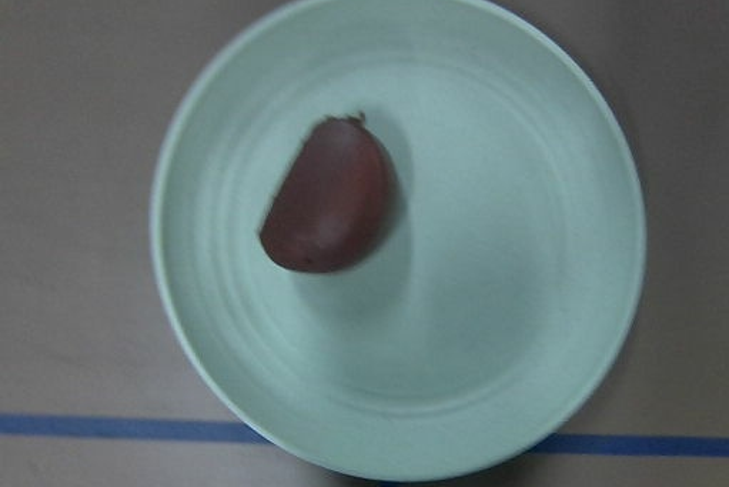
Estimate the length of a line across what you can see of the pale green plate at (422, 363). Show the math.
Real span ≈ 20.0 cm
Edges: (151, 231), (644, 231)
Apparent span = 644 − 151 = 493 px
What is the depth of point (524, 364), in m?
0.301
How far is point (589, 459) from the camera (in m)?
0.319
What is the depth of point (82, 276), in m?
0.288
